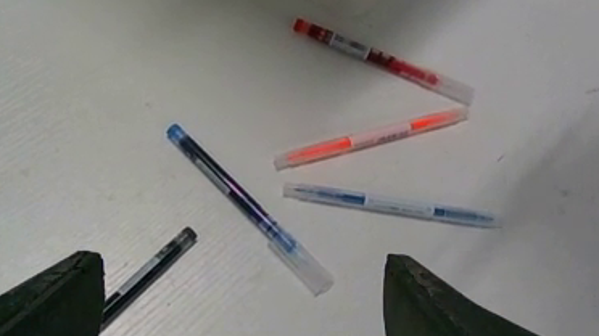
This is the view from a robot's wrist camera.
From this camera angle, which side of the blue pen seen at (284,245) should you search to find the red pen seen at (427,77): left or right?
Right.

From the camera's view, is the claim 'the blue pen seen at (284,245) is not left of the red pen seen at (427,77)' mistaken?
Yes.

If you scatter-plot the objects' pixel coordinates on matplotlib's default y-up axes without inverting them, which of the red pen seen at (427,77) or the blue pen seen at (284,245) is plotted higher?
The blue pen.

